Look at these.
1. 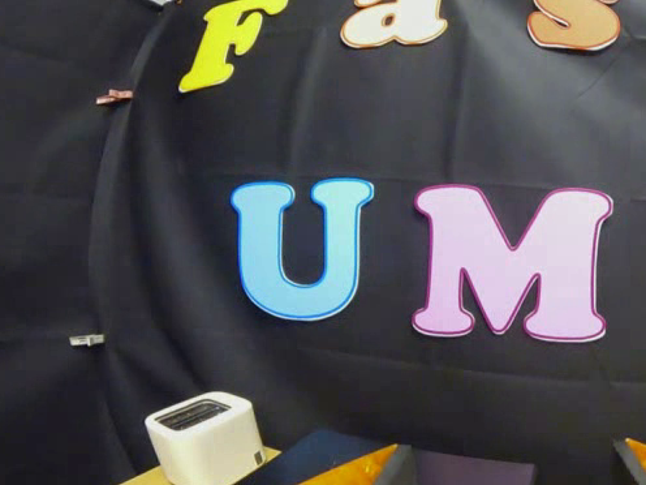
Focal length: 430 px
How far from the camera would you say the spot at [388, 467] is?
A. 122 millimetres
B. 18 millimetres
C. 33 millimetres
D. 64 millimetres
A.
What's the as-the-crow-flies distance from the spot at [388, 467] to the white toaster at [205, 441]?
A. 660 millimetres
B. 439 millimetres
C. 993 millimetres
A.
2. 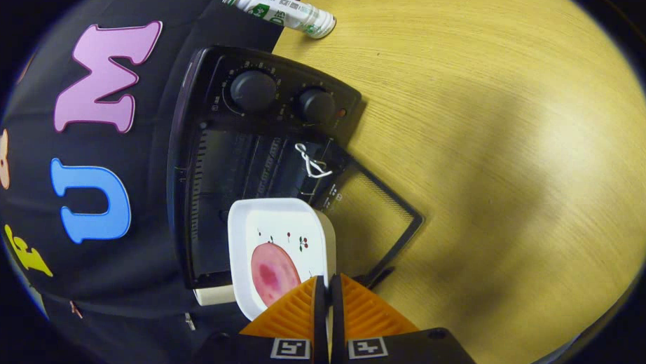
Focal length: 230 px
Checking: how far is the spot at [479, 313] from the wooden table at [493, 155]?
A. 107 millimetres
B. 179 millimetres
B.
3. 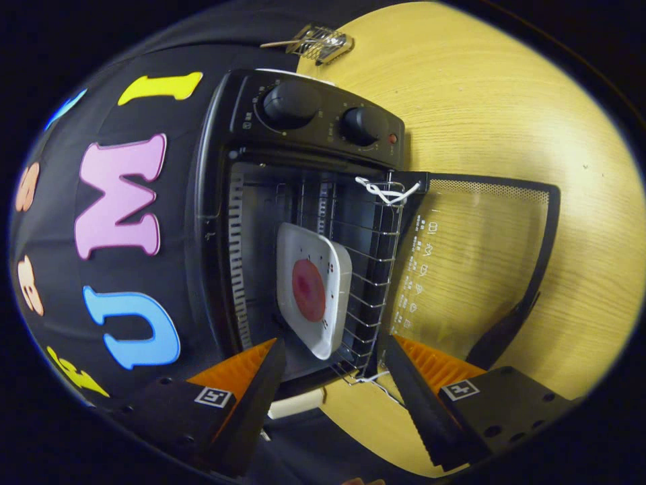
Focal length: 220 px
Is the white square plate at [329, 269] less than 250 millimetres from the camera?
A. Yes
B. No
A.
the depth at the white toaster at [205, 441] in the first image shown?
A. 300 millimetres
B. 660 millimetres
B.
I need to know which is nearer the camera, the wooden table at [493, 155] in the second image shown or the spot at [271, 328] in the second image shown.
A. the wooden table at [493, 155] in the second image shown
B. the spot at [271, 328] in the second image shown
B.
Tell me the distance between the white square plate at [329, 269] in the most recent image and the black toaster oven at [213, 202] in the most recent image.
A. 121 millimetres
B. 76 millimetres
A.
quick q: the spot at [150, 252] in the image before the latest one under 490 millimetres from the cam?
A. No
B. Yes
A.
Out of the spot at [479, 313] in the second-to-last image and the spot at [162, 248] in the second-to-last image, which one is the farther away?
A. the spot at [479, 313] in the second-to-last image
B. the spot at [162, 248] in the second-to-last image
B.
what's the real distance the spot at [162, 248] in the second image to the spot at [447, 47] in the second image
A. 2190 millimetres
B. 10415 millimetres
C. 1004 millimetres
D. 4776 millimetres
C.
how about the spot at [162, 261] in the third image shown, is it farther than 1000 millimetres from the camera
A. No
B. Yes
A.
